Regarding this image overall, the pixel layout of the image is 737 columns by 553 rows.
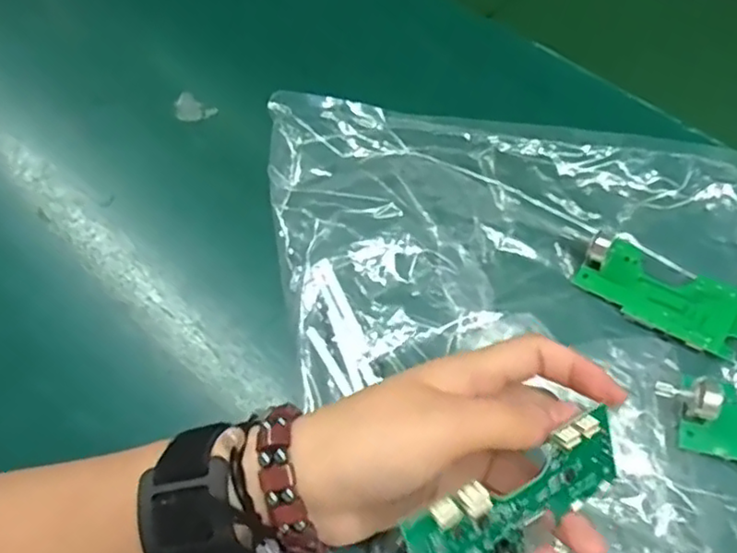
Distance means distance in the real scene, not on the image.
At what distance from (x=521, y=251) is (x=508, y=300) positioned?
0.033 m

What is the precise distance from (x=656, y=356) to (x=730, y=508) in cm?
7.6

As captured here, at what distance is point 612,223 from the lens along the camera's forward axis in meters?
0.369

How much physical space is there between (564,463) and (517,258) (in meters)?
0.151

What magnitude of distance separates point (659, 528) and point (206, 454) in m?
0.197

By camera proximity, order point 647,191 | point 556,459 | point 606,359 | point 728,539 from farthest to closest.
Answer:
point 647,191, point 606,359, point 728,539, point 556,459

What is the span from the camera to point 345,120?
392 millimetres

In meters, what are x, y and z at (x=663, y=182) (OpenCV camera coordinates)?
(0.165, -0.053, 0.362)

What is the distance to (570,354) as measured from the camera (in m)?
0.258

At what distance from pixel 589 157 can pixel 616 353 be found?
0.114 meters

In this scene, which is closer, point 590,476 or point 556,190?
point 590,476

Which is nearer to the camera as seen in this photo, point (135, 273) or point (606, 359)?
point (606, 359)

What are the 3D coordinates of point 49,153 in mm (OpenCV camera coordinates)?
(-524, -201, 1059)

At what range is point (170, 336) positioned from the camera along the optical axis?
35.5cm

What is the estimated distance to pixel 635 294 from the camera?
1.126 ft

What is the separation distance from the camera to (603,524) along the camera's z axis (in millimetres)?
287

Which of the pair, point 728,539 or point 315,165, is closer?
point 728,539

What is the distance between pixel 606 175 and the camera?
36.7 cm

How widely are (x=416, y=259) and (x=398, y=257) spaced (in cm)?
1.1

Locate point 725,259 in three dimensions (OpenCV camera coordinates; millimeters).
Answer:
(191, -9, 348)

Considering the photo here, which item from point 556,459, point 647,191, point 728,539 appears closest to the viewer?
point 556,459

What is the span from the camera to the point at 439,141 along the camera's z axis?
404 millimetres

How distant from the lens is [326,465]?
0.223m
